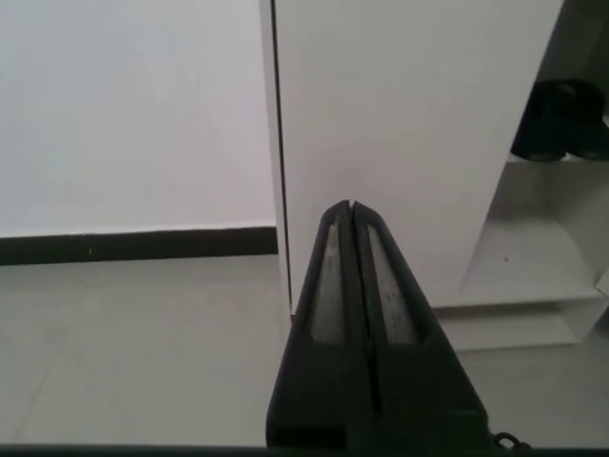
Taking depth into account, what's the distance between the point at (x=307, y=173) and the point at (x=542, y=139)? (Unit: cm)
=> Approximately 34.5 centimetres.
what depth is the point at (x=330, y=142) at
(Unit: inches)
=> Approximately 17.0 inches.
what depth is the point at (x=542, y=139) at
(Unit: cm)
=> Approximately 56.0 centimetres.
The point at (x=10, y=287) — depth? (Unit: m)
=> Approximately 0.869 metres.
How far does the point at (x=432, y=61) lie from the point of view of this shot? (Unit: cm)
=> Approximately 38.6 centimetres.
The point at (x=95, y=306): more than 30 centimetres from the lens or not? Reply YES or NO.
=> YES.
